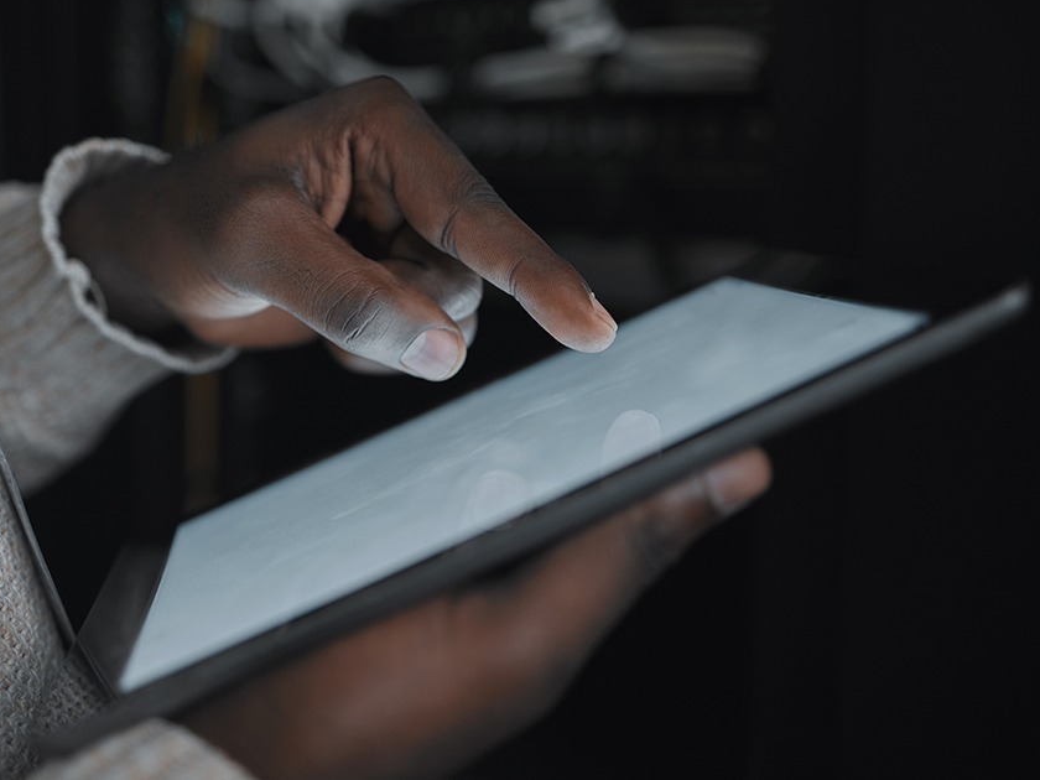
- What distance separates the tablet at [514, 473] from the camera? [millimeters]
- 192 mm
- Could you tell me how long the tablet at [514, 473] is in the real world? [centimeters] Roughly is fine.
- 24 cm
